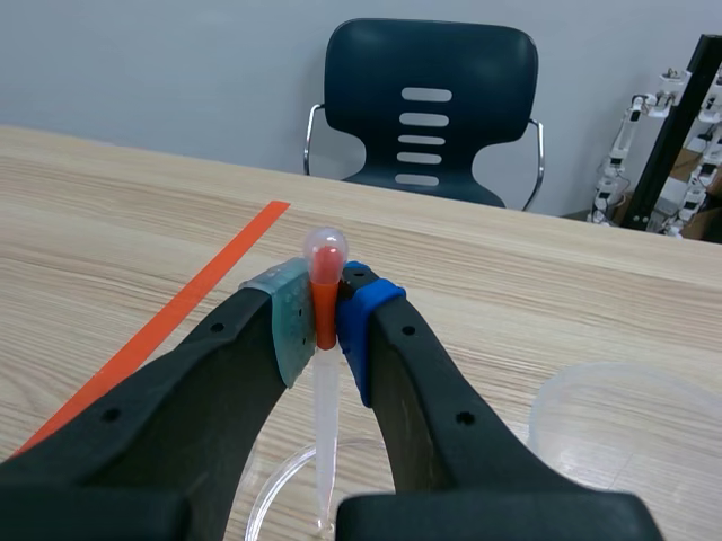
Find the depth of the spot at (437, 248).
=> 0.367m
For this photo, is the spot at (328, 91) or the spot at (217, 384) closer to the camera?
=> The spot at (217, 384)
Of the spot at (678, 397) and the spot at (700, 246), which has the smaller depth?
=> The spot at (678, 397)
